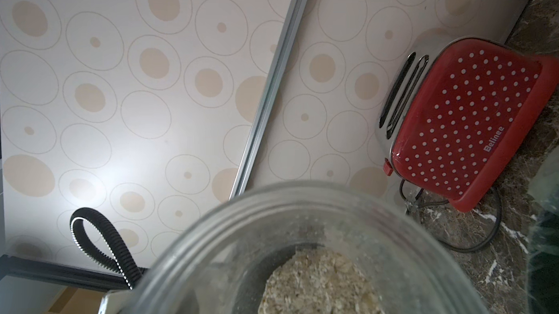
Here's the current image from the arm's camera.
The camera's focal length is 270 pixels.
(1) How far is the red polka-dot toaster at pixel <471, 92> laterally from where the fingertips are?
a: right: 254 millimetres
b: left: 254 millimetres
Solution: a
(2) How far must you still advance to be level with the red polka-dot toaster at pixel <471, 92>?
a: 534 millimetres
b: 343 millimetres
Solution: b
